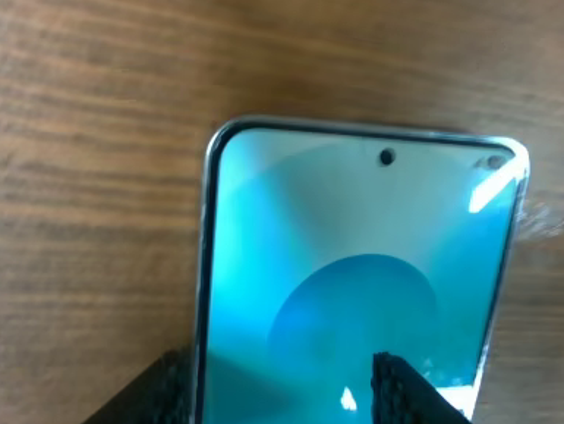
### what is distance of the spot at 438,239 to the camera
About 10.3 centimetres

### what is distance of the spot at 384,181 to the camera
About 9.6 centimetres

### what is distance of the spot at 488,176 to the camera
About 10.4 centimetres

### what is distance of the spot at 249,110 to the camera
About 9.4 centimetres

